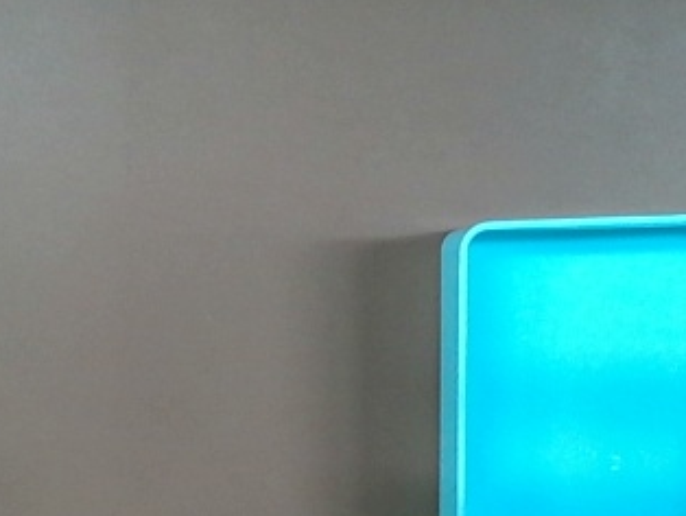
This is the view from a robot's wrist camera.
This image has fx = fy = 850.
The picture puts the spot at pixel (442, 248) at a depth of 537 millimetres.
The picture puts the spot at pixel (188, 145) at a depth of 522 millimetres.
The picture puts the spot at pixel (33, 324) at a depth of 522 millimetres.
The picture puts the spot at pixel (427, 130) at a depth of 532 millimetres.
The picture puts the spot at pixel (374, 342) at a depth of 540 millimetres.
The picture puts the spot at pixel (322, 322) at a depth of 536 millimetres.
The spot at pixel (549, 466) sits 552 millimetres from the camera.
The spot at pixel (322, 322) lies at a distance from the spot at pixel (427, 130) of about 133 millimetres.
